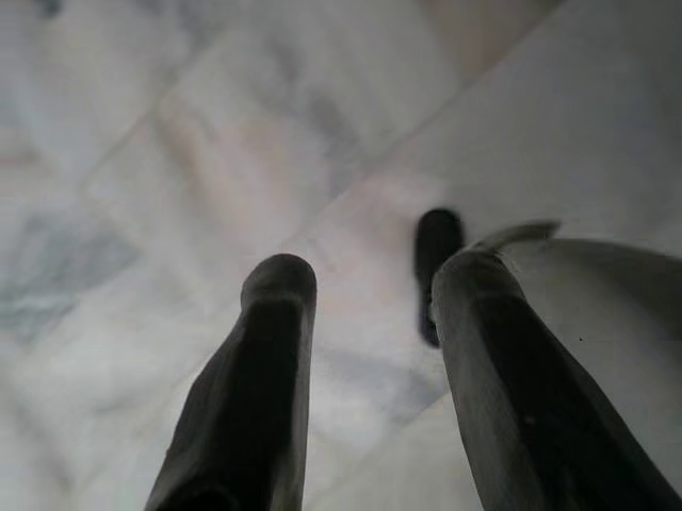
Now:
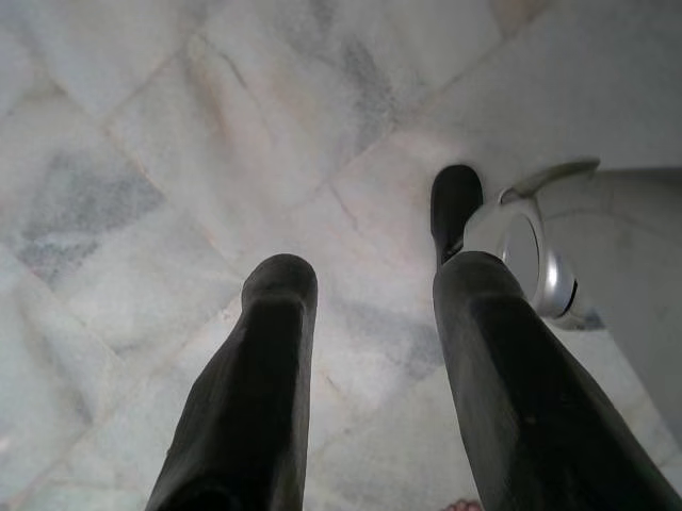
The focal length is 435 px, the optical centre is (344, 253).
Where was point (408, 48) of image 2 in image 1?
[373, 99]
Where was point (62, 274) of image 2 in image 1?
[38, 336]
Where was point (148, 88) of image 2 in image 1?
[122, 149]
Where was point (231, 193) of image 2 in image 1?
[208, 246]
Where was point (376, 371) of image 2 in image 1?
[362, 417]
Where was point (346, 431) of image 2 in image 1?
[336, 482]
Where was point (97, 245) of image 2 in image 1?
[74, 305]
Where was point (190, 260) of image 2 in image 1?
[168, 315]
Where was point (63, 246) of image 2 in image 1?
[39, 308]
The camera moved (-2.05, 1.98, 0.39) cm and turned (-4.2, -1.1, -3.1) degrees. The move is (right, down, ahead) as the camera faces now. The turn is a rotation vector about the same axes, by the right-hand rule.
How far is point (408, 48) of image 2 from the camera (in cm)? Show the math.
In image 1: (373, 99)
Lens distortion: small
With the camera's turn undone = (373, 99) rotated by (4.2, 1.1, 3.1) degrees = (392, 64)
Disparity in x = 392 − 408 = -16 px
Pixels from centre = 392 − 344 = 48 px
Depth = (focal length × move right − pixels from centre × move ahead) ÷ disparity = (435 × (-2.05) − 48 × 0.39) ÷ (-16) = (-891.75 − 18.72) ÷ (-16) = -910.47 ÷ (-16) = 56.9 cm
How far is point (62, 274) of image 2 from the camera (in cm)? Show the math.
In image 1: (38, 336)
Lens distortion: small
With the camera's turn undone = (38, 336) rotated by (4.2, 1.1, 3.1) degrees = (50, 287)
Disparity in y = 287 − 274 = 13 px
Pixels from centre = 287 − 253 = 34 px
Depth = (focal length × move down − pixels from centre × move ahead) ÷ disparity = (435 × 1.98 − 34 × 0.39) ÷ 13 = (861.3 − 13.26) ÷ 13 = 848.04 ÷ 13 = 65.2 cm
